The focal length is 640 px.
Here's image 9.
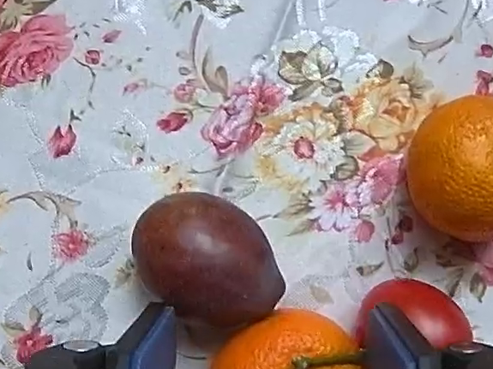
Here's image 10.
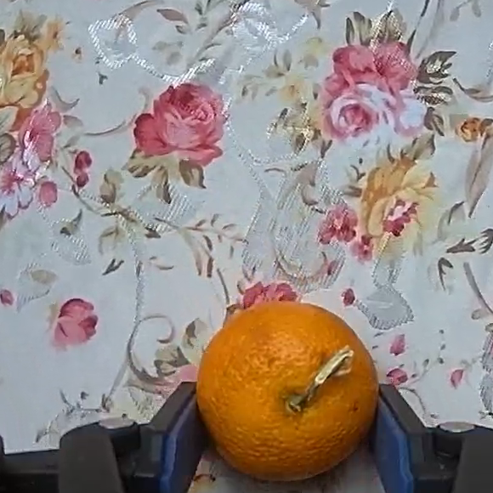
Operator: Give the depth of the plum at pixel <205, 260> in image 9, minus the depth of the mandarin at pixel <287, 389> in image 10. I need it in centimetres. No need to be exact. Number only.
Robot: 4
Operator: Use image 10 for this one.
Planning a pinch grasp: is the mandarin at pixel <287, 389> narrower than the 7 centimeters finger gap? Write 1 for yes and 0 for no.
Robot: 1
